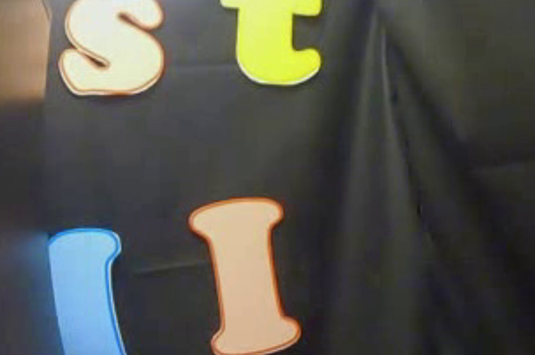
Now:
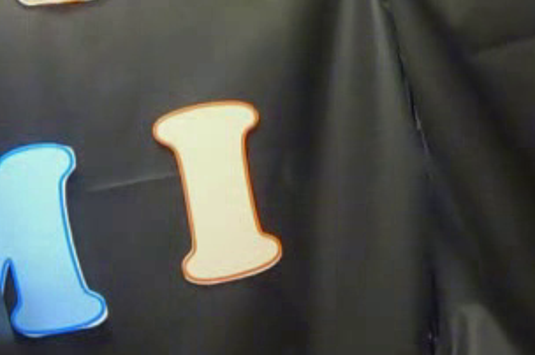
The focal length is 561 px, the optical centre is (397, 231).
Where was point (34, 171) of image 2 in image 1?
[83, 252]
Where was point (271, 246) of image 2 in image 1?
[291, 328]
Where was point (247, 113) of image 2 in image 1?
[273, 209]
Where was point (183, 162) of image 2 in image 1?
[215, 251]
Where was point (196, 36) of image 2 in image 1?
[228, 133]
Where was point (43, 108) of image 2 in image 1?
[91, 194]
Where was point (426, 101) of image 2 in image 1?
[433, 201]
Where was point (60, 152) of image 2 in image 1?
[107, 236]
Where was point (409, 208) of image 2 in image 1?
[414, 295]
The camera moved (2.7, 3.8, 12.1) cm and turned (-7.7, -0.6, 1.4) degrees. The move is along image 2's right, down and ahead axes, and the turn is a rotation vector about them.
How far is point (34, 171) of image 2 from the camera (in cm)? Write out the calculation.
Match in image 1: (83, 252)
Lens distortion: too large to triangulate
Depth ~ 66.9 cm
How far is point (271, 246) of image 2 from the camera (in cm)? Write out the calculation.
Match in image 1: (291, 328)
Lens distortion: too large to triangulate
Depth ~ 91.5 cm
